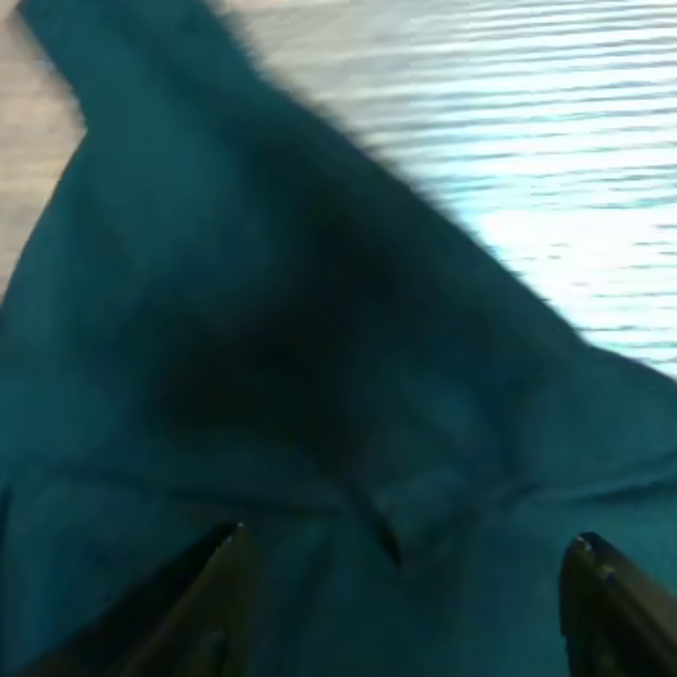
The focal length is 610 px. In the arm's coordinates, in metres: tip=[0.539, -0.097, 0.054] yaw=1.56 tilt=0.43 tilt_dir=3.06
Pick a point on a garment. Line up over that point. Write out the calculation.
Garment: at (262, 358)
Going straight down, the gripper lands at: (402, 471)
Error right in the image: about -0.034 m
Error up in the image: about 0.027 m
Image right, in the arm's axes = (cos(yaw), sin(yaw)) = (cos(1.56), sin(1.56)) = (0.011, 1.000)
Image up, in the arm's axes = (-sin(yaw), cos(yaw)) = (-1.000, 0.011)
Move = error right * image right + error up * image up = -0.034 * (0.011, 1.000) + 0.027 * (-1.000, 0.011) = (-0.027, -0.034) m
New position = tip + move = (0.539, -0.097) + (-0.027, -0.034) = (0.512, -0.131) m
Length of the move = sqrt((-0.027)^2 + (-0.034)^2) = 0.043 m
Already lined up (within 0.02 m)? 0.043 >= 0.02, so no
